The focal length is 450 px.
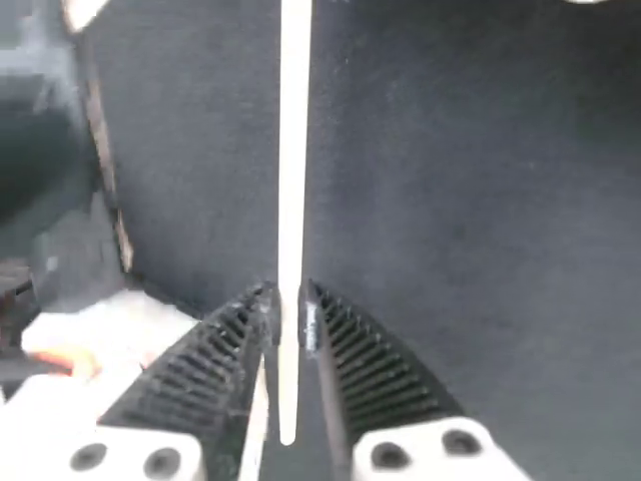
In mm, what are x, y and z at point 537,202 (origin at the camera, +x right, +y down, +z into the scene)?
(83, -12, 170)

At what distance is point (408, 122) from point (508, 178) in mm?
43

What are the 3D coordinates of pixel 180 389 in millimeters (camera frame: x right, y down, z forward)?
(-27, 31, 91)

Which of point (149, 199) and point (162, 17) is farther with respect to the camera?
point (149, 199)

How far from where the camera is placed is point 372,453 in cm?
7.5

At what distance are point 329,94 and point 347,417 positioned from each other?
0.106 m

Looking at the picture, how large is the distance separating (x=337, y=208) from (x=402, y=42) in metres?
0.060

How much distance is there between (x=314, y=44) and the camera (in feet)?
0.485

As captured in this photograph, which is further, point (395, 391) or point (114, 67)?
point (114, 67)

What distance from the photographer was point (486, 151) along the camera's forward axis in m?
0.161

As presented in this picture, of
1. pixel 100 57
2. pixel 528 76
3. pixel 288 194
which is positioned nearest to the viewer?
pixel 288 194

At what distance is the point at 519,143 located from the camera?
0.160 m

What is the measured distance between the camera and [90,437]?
0.250ft

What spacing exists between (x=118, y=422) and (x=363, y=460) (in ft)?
0.147

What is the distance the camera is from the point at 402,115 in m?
0.156

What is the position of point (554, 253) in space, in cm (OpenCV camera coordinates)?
(9.4, 0.7, 17.9)

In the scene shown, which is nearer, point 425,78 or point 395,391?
point 395,391

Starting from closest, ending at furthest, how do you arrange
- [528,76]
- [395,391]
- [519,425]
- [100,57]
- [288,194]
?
[395,391]
[288,194]
[528,76]
[100,57]
[519,425]

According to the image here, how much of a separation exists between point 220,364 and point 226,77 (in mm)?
114

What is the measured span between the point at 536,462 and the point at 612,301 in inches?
3.68

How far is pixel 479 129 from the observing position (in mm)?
158

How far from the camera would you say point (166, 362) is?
0.097 metres

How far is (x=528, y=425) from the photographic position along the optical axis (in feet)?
0.708
